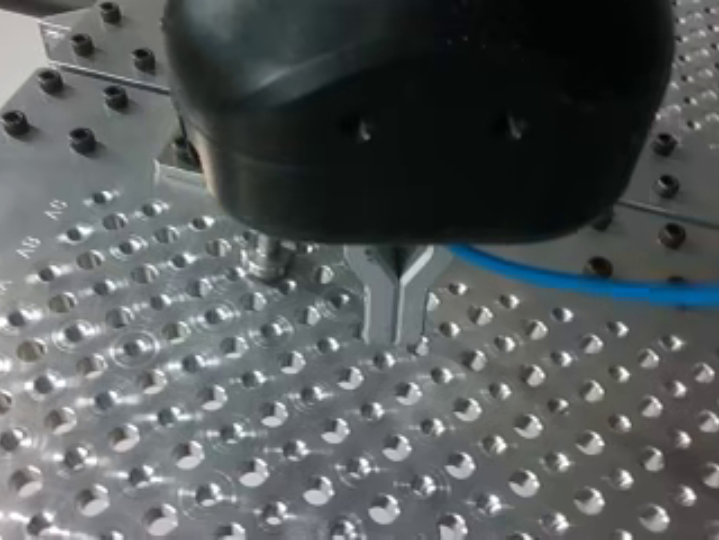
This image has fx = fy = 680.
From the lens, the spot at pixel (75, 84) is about 30 cm away.
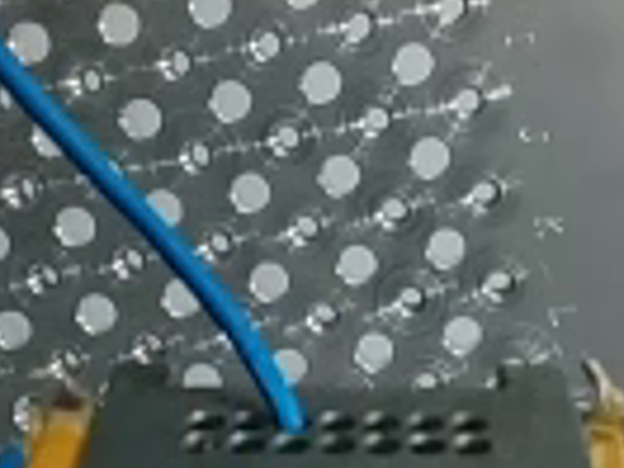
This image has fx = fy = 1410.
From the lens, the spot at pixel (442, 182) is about 31 cm away.
